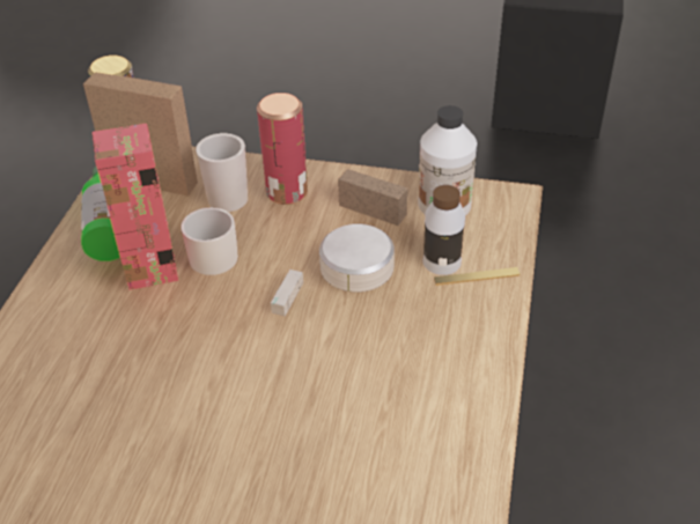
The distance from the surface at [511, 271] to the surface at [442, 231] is 10cm.
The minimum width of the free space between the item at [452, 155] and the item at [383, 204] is 2cm.
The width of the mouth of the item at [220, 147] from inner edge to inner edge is 5cm.
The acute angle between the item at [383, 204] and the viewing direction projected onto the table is 60°.
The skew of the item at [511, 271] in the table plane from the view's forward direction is 83°.
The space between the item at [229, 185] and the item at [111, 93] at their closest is 2cm.
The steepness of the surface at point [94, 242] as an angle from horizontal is 90°.
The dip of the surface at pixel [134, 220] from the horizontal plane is 90°.
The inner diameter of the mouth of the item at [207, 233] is 5cm.
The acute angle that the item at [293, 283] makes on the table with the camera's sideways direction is 71°.
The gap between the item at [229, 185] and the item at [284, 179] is 2cm.
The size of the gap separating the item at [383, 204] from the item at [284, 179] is 4cm.
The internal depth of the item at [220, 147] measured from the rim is 7cm.
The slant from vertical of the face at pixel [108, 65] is 90°.
